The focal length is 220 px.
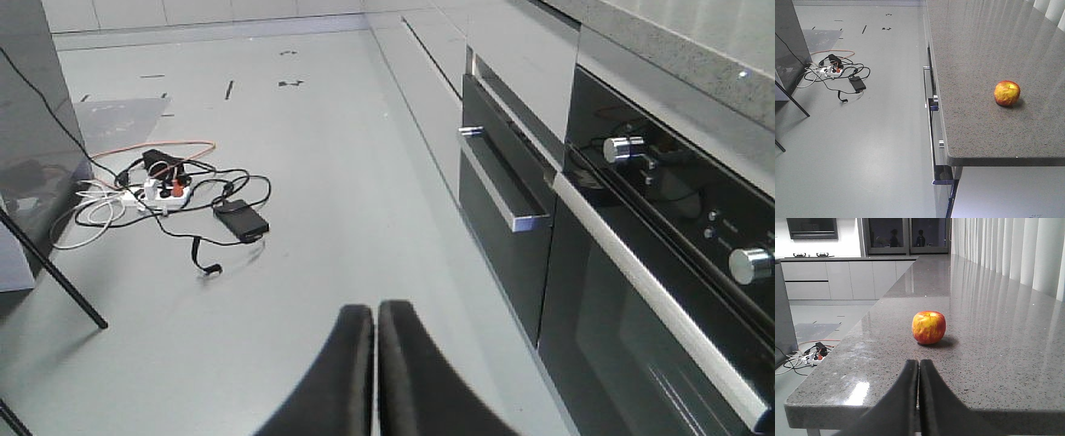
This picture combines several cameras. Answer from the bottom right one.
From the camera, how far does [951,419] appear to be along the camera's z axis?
70 millimetres

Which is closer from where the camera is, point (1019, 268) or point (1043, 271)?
point (1043, 271)

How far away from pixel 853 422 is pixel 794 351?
2.396 meters

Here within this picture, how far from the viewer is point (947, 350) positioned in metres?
0.443

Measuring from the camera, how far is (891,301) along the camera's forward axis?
2.746 ft

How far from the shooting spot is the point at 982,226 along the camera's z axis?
186.6 centimetres

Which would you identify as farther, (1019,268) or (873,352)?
(1019,268)

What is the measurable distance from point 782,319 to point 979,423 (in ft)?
8.012

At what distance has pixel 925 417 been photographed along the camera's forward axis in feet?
0.253

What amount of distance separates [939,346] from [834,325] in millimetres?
2947

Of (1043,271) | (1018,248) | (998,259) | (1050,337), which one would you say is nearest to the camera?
(1050,337)

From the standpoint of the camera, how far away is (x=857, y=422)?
67mm

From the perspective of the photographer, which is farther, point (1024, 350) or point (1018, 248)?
point (1018, 248)

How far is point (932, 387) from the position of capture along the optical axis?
0.091 metres

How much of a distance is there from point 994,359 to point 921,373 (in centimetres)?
33.2

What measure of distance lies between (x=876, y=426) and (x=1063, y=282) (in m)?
0.908

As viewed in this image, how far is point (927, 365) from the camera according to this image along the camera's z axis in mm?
113

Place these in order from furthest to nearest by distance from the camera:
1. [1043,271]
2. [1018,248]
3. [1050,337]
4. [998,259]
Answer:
[998,259] → [1018,248] → [1043,271] → [1050,337]

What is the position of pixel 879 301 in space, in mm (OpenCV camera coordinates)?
(-148, -67, 841)

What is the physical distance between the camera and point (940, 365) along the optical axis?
1.274 feet

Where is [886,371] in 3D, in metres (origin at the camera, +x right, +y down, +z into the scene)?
(-0.055, 0.085, 0.375)

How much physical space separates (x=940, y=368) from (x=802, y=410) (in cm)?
20.8

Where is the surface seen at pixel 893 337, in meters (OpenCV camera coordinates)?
(-0.058, 0.040, 0.512)
